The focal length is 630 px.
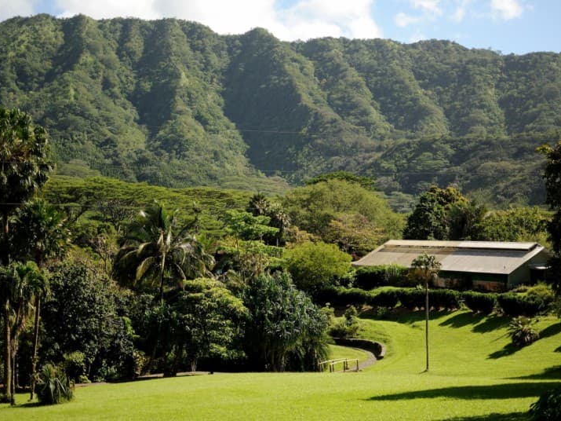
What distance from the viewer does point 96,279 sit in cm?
3533

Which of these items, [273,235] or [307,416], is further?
[273,235]

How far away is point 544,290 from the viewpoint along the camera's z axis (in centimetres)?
3987

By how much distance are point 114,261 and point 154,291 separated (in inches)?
129

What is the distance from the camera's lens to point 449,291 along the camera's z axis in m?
46.7

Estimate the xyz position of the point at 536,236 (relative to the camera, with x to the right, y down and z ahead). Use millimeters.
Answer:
(26040, 2677, 64200)

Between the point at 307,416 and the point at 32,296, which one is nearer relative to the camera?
the point at 307,416

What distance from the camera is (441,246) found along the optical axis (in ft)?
194

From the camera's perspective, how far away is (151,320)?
35.9m

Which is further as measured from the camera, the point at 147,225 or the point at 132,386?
the point at 147,225

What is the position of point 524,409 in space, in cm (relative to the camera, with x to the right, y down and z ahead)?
(604, 492, 1560)

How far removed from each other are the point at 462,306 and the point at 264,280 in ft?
52.3

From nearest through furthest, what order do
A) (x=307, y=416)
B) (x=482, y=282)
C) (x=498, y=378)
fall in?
(x=307, y=416), (x=498, y=378), (x=482, y=282)

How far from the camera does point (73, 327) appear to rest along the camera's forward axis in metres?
32.5

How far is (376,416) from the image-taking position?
15.9 meters

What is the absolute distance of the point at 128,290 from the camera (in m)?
41.4

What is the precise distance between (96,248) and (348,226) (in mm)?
29426

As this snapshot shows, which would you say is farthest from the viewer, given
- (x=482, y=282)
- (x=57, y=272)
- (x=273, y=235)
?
(x=273, y=235)

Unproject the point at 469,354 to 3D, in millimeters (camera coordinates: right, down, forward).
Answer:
(10944, 8334, 36515)

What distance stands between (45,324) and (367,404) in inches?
804

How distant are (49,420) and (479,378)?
53.8 ft

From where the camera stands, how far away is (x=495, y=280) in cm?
5008

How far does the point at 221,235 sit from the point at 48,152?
137 ft
